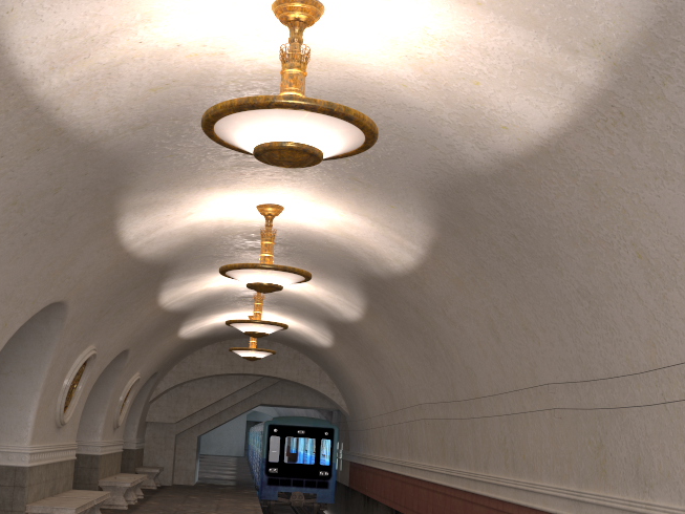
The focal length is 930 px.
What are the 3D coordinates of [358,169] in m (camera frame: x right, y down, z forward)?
(0.14, -0.78, 8.37)

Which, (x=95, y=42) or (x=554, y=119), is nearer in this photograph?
(x=95, y=42)

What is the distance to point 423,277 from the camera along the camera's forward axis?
1061 cm

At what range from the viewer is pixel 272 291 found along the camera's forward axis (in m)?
9.98

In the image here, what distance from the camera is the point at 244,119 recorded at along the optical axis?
16.5 feet

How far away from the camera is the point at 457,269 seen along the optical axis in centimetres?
944

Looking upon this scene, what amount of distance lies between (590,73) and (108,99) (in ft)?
10.2

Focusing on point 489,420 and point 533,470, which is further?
point 489,420

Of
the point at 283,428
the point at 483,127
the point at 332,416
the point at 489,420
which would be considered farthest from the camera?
the point at 332,416

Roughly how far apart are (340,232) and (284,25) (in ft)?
17.0

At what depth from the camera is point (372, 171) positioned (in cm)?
828

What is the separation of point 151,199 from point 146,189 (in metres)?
0.41

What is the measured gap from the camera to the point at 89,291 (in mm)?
10721

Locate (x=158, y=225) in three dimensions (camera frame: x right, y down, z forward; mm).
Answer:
(-1984, -344, 10019)

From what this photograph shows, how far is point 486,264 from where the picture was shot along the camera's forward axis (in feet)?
28.6

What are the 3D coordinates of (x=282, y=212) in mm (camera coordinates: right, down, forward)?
(-670, -495, 10412)

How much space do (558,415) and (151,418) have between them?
1754cm

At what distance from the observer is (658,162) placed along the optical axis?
5300 millimetres

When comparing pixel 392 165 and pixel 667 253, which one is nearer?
pixel 667 253

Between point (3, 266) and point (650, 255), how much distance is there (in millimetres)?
5081

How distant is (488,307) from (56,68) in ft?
17.5

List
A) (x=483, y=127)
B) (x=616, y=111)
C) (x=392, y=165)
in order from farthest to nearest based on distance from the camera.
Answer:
(x=392, y=165)
(x=483, y=127)
(x=616, y=111)

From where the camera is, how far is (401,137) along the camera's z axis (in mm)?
7284
